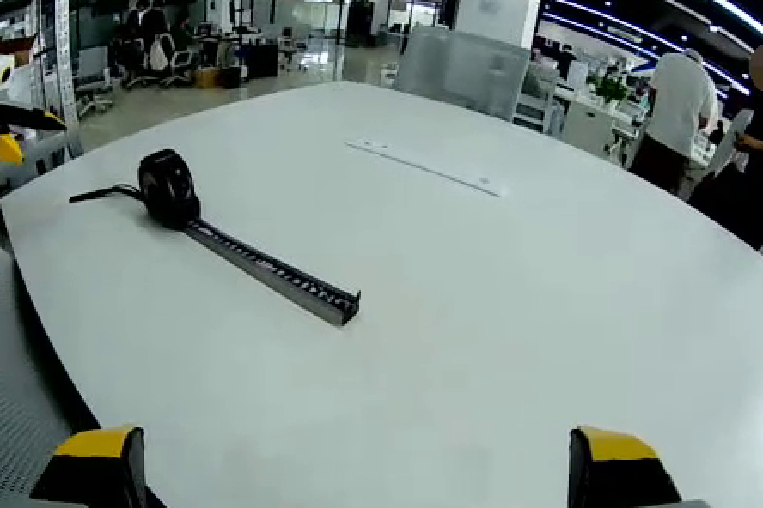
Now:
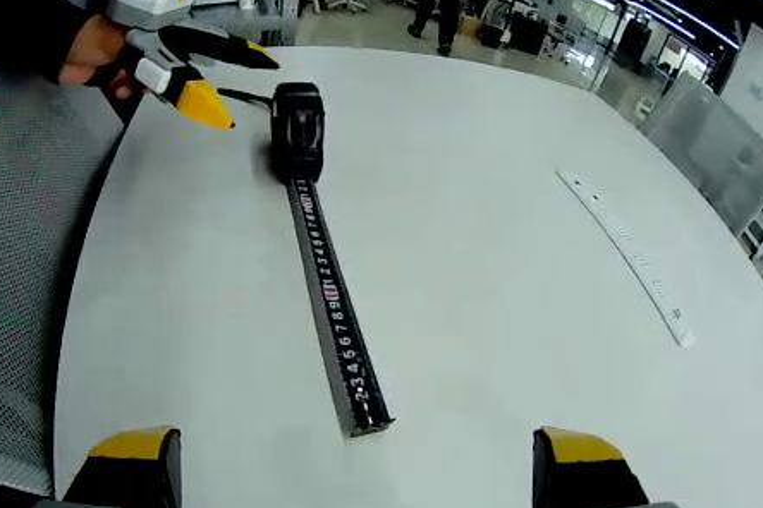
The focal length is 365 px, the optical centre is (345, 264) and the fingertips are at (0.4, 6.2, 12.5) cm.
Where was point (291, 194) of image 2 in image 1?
[190, 233]
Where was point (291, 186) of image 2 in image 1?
[186, 228]
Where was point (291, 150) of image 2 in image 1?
[174, 202]
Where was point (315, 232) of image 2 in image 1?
[226, 242]
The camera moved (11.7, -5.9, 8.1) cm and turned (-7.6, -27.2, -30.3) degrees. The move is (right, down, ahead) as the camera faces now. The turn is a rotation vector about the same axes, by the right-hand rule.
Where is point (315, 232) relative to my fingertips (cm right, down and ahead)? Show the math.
Same point in image 1: (226, 242)
Lens distortion: small
With the camera's turn undone = (226, 242) rotated by (7.6, 27.2, 30.3) degrees = (436, 183)
Disparity in x = 436 − 315 = 121 px
Pixels from centre = 436 − 345 = 91 px
Depth = (focal length × move right − pixels from centre × move ahead) ÷ disparity = (365 × 11.7 − 91 × 8.1) ÷ 121 = (4270.5 − 737.1) ÷ 121 = 3533.4 ÷ 121 = 29.2 cm
Right of the camera = (x − centre x) × depth ÷ focal length = (315 − 345) × 29.2 ÷ 365 = -2.4 cm
Down from the camera = (y − centre y) × depth ÷ focal length = (232 − 264) × 29.2 ÷ 365 = -2.6 cm
Offset = (right, down, depth) − fingertips = (-2.4, -2.6, 29.2) − (0.4, 6.2, 12.5) = (-2.8, -8.8, 16.7) cm
Would closing now pinch that exact spot? no
